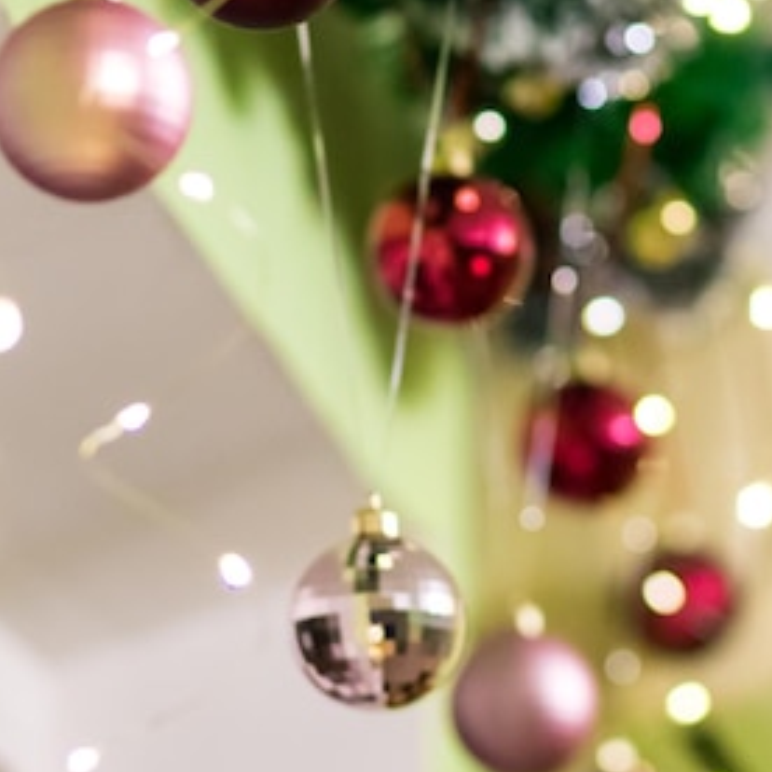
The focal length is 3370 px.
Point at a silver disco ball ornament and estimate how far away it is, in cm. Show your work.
Pixel: (379, 616)
Edge pixels: (373, 499), (381, 706)
Apparent span = sqrt((381 - 373)^2 + (706 - 499)^2) = 207 px
True span: about 7.2 cm
Depth = focal length * true span / apparent span = 3370 * 7.2 / 207 = 117.2 cm
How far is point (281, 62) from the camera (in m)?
1.563
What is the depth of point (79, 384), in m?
1.474
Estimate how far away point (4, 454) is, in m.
1.503
